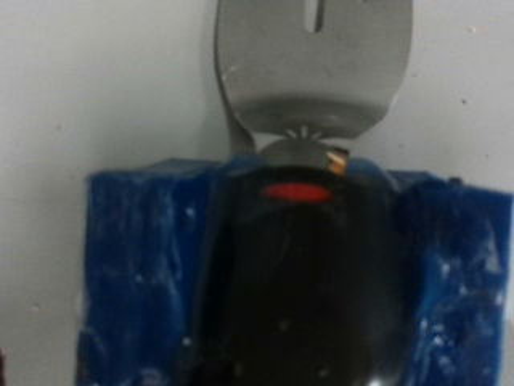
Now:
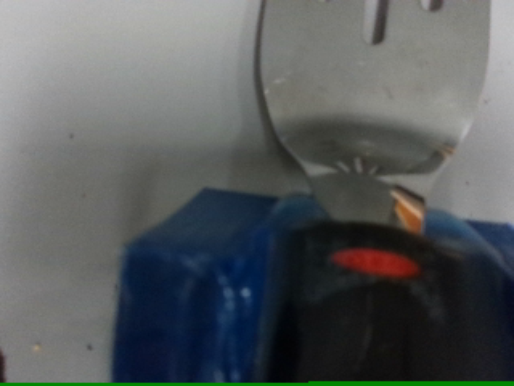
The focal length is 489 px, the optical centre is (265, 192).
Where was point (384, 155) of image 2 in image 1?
[327, 126]
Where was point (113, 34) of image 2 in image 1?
[90, 39]
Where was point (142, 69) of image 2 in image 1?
[117, 67]
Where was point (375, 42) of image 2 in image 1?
[315, 30]
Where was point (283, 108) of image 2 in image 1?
[239, 92]
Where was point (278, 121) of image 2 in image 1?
[234, 101]
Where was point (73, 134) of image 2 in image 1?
[59, 126]
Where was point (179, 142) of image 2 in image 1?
[151, 127]
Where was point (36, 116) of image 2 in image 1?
[27, 113]
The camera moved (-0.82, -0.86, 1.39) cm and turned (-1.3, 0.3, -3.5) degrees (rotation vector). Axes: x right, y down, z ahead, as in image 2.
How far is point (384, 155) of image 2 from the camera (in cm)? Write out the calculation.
In image 1: (327, 126)
Lens distortion: small
With the camera's turn undone = (327, 126) rotated by (1.3, -0.3, 3.5) degrees = (329, 119)
Disparity in x = 329 - 384 = -55 px
Pixels from centre = 329 - 265 = 64 px
Depth = (focal length · move right - pixels from centre · move ahead) / disparity = (489 · (-0.82) - 64 · 1.39) / (-55) = (-400.98 - 88.96) / (-55) = -489.94 / (-55) = 8.9 cm
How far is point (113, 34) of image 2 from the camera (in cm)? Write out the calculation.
In image 1: (90, 39)
Lens distortion: small
With the camera's turn undone = (90, 39) rotated by (1.3, -0.3, 3.5) degrees = (96, 16)
Disparity in y = 16 - 34 = -18 px
Pixels from centre = 16 - 192 = -176 px
Depth = (focal length · move down - pixels from centre · move ahead) / disparity = (489 · (-0.86) - (-176) · 1.39) / (-18) = (-420.54 - (-244.64)) / (-18) = -175.9 / (-18) = 9.8 cm
